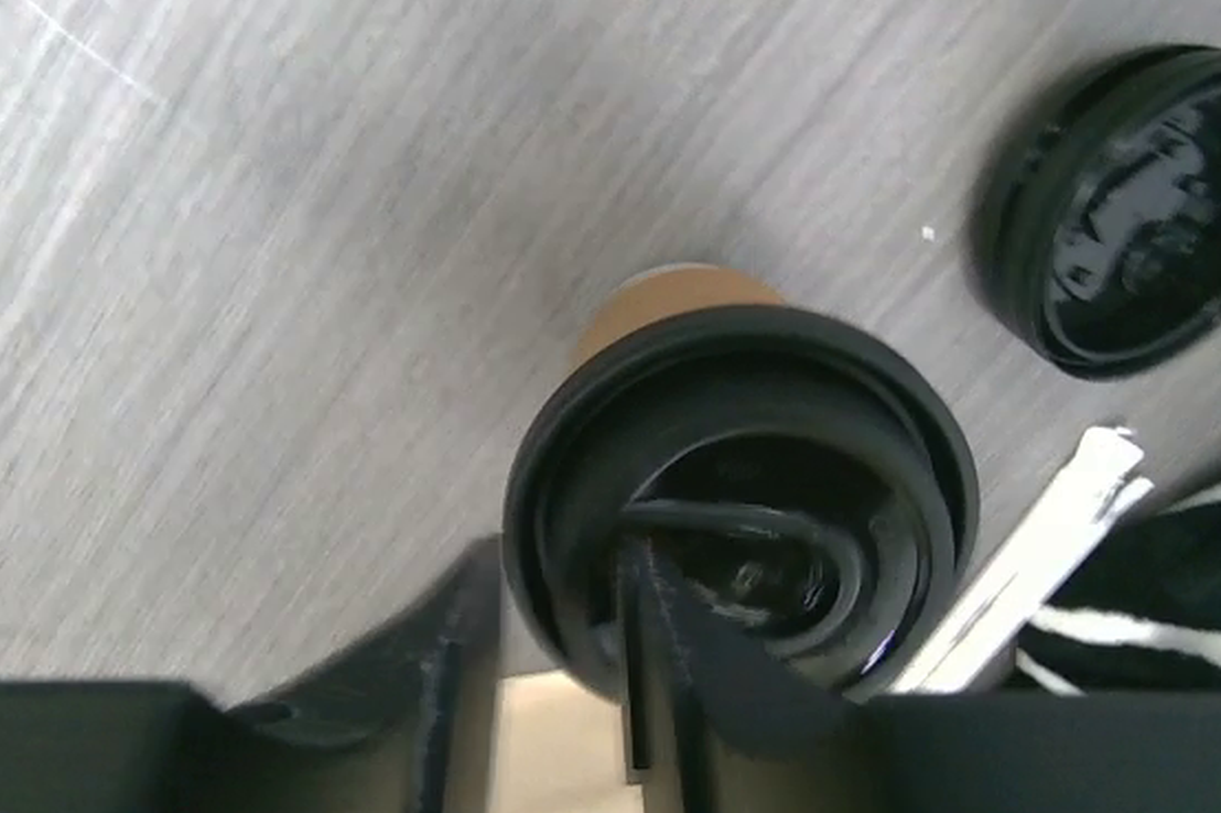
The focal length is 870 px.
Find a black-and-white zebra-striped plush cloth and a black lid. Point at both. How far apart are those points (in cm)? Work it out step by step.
Black-and-white zebra-striped plush cloth: pixel (1173, 606), depth ~ 32.7 cm
Black lid: pixel (1133, 210), depth ~ 24.0 cm
Gap in the image plane ~ 14.6 cm
Depth gap = 32.7 - 24.0 = 8.7 cm
Total distance = sqrt(gap in the image plane**2 + depth gap**2) = sqrt(14.6**2 + 8.7**2) = 17.0 cm
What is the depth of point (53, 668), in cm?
24.3
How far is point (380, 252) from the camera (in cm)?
21.0
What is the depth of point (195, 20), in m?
0.17
